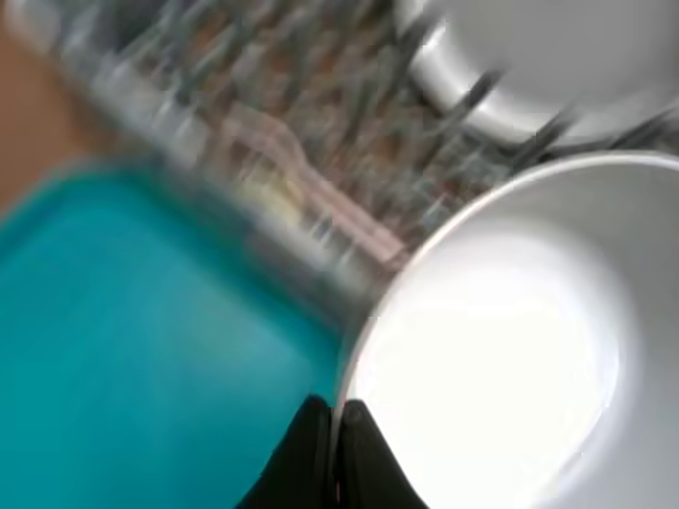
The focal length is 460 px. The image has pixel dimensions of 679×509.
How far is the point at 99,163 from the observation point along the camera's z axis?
313 millimetres

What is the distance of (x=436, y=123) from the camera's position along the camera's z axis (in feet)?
1.131

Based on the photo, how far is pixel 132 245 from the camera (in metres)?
0.304

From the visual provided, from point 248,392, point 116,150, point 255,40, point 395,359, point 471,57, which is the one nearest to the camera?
point 395,359

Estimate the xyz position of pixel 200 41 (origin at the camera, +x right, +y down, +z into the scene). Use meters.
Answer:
(-0.104, -0.159, 0.341)

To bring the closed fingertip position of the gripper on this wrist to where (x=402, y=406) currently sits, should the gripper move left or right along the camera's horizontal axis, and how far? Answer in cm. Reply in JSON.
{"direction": "right", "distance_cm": 1.9}

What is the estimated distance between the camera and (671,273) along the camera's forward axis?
12.5cm

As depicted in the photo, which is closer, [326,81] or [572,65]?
[572,65]

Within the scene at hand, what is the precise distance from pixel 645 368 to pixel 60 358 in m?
0.300

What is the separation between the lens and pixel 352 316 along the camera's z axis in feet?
0.782

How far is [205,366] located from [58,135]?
0.198 metres

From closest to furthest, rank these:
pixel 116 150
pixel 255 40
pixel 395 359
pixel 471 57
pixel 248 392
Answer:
1. pixel 395 359
2. pixel 116 150
3. pixel 248 392
4. pixel 471 57
5. pixel 255 40

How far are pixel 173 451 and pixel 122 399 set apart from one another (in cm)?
4.5

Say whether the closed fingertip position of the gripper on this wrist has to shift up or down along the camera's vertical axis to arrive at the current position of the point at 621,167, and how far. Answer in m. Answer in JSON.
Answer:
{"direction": "up", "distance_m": 0.054}

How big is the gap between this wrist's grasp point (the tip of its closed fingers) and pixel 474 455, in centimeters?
6.0

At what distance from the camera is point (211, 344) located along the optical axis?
0.965 feet

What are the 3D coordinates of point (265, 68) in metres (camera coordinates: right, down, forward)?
(-0.057, -0.141, 0.348)

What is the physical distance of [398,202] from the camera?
33.2cm

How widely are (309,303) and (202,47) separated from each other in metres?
0.215

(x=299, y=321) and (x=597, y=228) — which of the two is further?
(x=299, y=321)

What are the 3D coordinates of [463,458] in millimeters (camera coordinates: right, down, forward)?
(35, 58, 131)

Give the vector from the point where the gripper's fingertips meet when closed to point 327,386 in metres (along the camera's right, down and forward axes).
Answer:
(-0.006, 0.052, 0.202)

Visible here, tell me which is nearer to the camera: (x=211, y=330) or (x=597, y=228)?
(x=597, y=228)

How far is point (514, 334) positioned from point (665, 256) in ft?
0.145

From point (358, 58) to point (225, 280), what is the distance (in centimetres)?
20.1

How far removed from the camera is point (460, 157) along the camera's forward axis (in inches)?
13.63

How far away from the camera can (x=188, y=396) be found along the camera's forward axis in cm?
28.3
